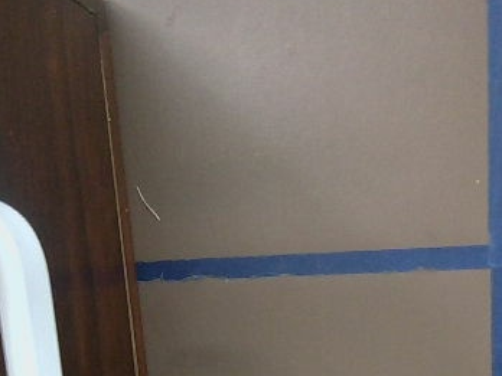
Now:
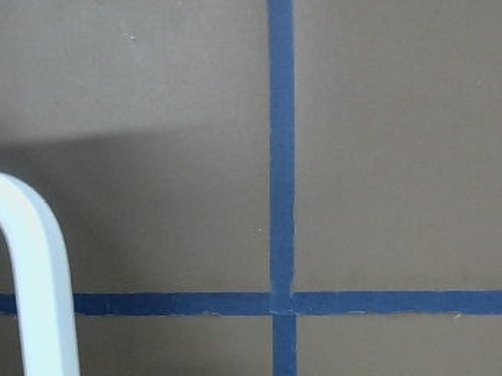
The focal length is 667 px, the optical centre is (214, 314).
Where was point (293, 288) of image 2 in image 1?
out of view
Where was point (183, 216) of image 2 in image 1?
[396, 172]
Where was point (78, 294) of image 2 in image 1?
[285, 257]
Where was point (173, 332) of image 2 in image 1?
[386, 288]
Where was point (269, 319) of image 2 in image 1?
[487, 272]
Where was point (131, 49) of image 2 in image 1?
[341, 6]
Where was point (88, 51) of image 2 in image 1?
[296, 11]
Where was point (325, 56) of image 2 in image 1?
out of view
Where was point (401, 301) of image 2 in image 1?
out of view
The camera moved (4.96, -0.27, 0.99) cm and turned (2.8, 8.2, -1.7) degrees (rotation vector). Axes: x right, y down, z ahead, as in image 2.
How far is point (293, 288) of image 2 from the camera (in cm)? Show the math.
Same point in image 1: out of view, so can't triangulate
Estimated depth: about 27.8 cm
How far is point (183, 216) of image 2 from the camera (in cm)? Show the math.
Same point in image 1: (396, 172)
Lens distortion: small
With the camera's turn undone = (396, 172) rotated by (-2.8, -8.2, 1.7) degrees = (299, 213)
Disparity in x = 299 - 183 = 116 px
Pixels from centre = 299 - 214 = 85 px
Depth = (focal length * move right - pixels from centre * move ahead) / disparity = (667 * 4.96 - 85 * 0.99) / 116 = (3308.32 - 84.15) / 116 = 3224.17 / 116 = 27.8 cm
